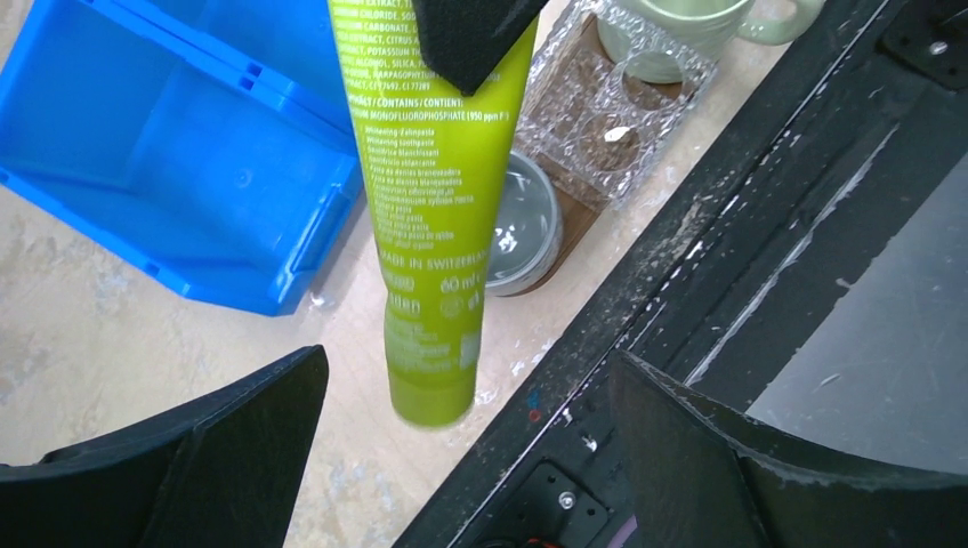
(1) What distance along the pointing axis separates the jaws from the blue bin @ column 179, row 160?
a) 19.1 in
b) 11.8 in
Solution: b
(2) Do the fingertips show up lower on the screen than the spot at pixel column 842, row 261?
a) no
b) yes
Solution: b
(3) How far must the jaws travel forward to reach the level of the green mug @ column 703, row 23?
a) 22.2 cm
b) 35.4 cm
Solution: a
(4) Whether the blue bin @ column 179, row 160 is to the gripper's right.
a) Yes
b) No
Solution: b
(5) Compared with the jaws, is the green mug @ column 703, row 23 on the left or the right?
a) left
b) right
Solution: b
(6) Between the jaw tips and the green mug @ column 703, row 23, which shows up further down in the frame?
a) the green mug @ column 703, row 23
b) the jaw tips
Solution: b
